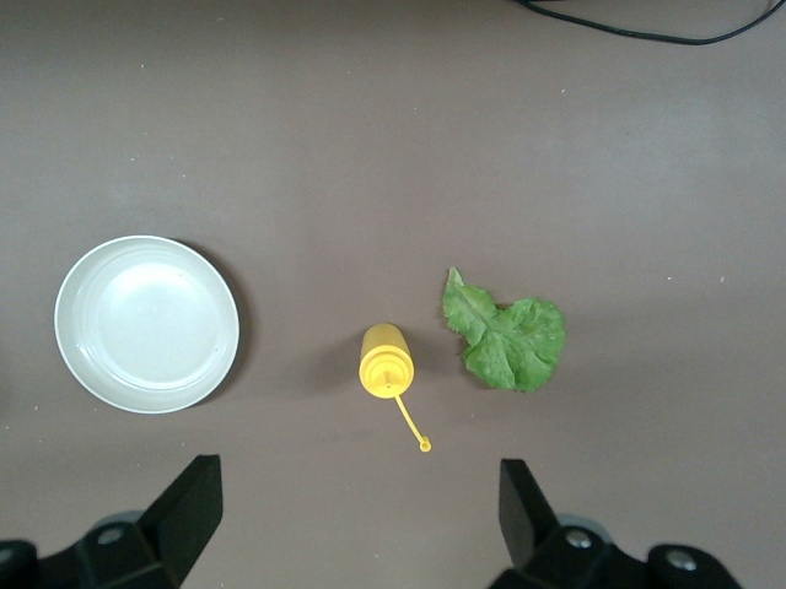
Q: Tell me how much farther the gripper must advance to line up with the lettuce leaf at (x=510, y=345). Give it in cm. Leave out the unit.
A: 37.9
Q: How far is the lettuce leaf at (x=510, y=345) laterally from where the fingertips are in cm? Leave out the unit. Count right as positive.
A: 14.6
